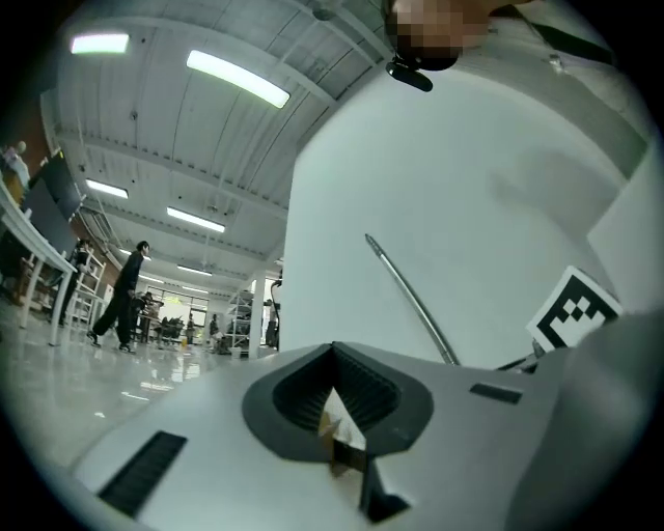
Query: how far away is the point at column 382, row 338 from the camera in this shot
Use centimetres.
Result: It's about 42.8 cm away.
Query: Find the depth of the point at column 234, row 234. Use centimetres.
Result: Roughly 413.8 cm from the viewpoint.
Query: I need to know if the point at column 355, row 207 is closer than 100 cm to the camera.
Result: yes
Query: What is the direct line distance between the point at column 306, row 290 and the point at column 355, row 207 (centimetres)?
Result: That's roughly 46.6 cm.
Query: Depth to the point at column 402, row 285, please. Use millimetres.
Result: 427 mm, roughly.
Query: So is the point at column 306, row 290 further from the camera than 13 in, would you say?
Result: yes
